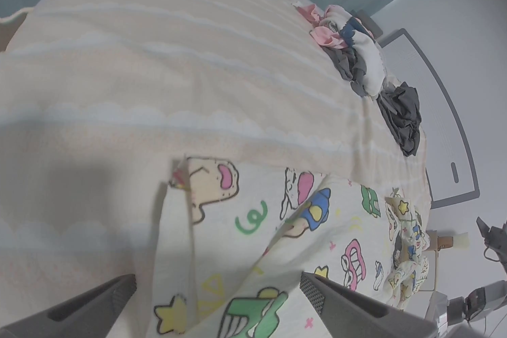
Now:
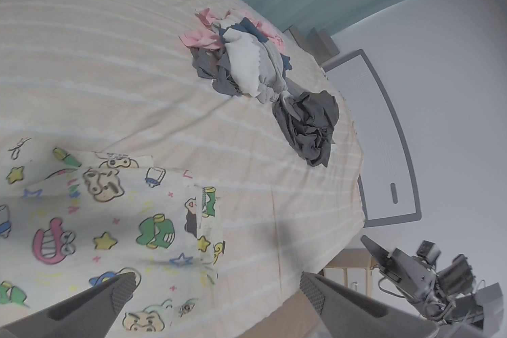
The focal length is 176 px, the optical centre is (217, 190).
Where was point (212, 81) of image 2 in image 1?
[349, 82]
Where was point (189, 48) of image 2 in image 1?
[322, 47]
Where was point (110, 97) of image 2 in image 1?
[321, 102]
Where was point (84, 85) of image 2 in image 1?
[295, 83]
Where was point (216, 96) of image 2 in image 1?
[358, 98]
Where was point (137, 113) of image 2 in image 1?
[342, 121]
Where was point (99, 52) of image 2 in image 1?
[278, 44]
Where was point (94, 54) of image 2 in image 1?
[277, 46]
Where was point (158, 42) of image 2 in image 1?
[305, 40]
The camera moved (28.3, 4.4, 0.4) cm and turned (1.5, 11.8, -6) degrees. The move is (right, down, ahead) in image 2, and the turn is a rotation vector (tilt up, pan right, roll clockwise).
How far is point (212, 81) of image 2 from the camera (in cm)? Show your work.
Same point in image 1: (349, 82)
Lens distortion: too large to triangulate
Depth by eye ~ 38.1 cm
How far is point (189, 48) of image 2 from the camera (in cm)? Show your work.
Same point in image 1: (322, 47)
Lens distortion: too large to triangulate
Depth by eye ~ 36.0 cm
